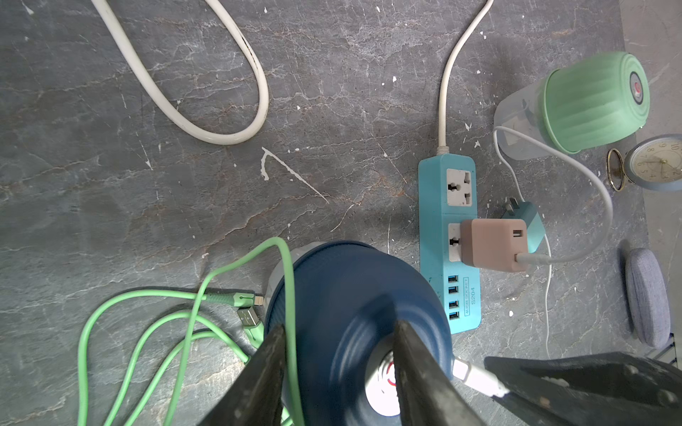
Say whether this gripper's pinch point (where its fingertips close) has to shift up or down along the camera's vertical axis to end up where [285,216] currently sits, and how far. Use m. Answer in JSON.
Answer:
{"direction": "up", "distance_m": 0.041}

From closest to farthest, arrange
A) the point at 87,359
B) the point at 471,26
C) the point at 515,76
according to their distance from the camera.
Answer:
the point at 87,359, the point at 471,26, the point at 515,76

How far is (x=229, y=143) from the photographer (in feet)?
0.584

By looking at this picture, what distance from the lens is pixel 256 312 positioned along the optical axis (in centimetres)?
17.5

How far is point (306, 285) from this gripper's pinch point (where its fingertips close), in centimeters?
2.5

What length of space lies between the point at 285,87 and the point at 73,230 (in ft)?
0.543

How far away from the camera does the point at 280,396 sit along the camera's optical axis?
71 mm

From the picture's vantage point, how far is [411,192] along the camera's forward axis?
246mm

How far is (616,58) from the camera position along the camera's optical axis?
0.704 ft

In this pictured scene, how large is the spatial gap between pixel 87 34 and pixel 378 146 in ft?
0.718

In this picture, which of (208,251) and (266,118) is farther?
(266,118)

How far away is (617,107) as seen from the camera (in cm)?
21.4

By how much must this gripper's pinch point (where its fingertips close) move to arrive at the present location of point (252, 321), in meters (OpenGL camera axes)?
(-0.062, -0.028, -0.073)

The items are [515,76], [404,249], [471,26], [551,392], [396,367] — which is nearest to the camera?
[396,367]

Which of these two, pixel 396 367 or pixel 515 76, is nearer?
pixel 396 367

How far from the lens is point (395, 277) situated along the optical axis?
93 millimetres

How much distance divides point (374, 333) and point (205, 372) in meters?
0.150

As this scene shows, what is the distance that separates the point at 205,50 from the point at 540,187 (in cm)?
42.6

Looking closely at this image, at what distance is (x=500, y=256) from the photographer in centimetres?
19.2

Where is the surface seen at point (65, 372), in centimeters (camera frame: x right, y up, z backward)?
(-15.8, -9.1, -13.7)

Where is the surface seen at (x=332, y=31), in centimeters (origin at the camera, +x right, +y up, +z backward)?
(-0.7, 15.0, -22.1)

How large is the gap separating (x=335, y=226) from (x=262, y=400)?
153 mm

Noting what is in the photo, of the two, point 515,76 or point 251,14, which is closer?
point 251,14

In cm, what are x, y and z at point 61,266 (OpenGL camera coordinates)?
(-16.3, -3.5, -13.9)

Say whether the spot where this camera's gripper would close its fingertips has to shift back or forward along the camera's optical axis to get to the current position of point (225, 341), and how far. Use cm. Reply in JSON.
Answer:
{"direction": "forward", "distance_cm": 6.6}

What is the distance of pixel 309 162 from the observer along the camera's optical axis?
0.669ft

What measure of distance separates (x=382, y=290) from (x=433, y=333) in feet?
0.091
